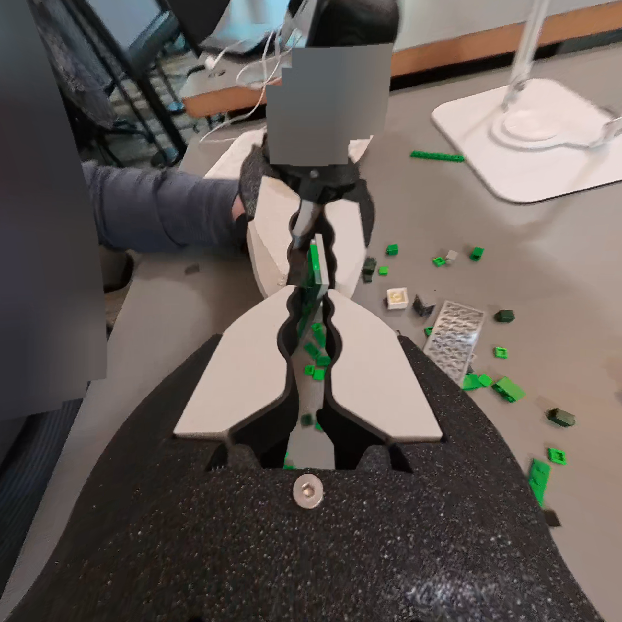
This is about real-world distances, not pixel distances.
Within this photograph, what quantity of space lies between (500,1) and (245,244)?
0.58 m

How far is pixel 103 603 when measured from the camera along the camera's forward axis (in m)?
0.04

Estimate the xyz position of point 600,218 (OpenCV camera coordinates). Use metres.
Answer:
(0.280, -0.089, 0.252)

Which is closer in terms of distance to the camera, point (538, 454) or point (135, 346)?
point (538, 454)

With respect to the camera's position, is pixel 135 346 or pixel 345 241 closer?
pixel 345 241

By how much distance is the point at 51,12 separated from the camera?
1536mm

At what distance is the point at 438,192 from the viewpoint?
30.7 cm

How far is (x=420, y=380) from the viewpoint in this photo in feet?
0.25

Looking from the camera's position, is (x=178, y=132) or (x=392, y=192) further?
(x=178, y=132)

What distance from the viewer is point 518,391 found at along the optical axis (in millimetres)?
187

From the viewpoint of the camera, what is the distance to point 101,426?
0.779ft

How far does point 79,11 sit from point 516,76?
0.53 m

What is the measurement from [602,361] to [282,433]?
0.837 feet

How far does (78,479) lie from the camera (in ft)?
0.71

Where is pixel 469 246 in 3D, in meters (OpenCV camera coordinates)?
(0.160, -0.065, 0.264)

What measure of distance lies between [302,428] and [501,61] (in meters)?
0.63

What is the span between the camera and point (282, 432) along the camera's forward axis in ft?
0.24
